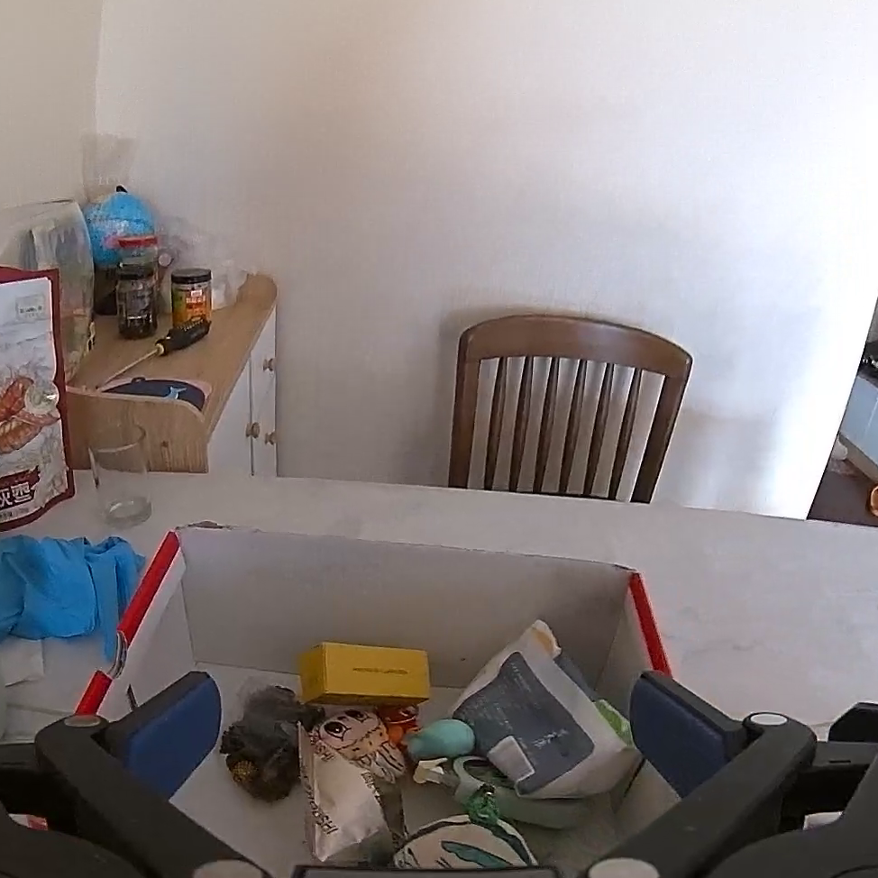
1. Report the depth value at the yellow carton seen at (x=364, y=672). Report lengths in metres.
0.377 m
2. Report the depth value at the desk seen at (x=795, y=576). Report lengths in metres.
0.595 m
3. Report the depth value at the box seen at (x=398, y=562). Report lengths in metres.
0.393 m
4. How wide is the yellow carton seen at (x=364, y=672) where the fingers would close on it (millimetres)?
34 mm
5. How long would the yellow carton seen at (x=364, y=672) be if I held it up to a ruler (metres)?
0.078 m
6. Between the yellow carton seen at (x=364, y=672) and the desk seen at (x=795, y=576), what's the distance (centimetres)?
45.6 cm
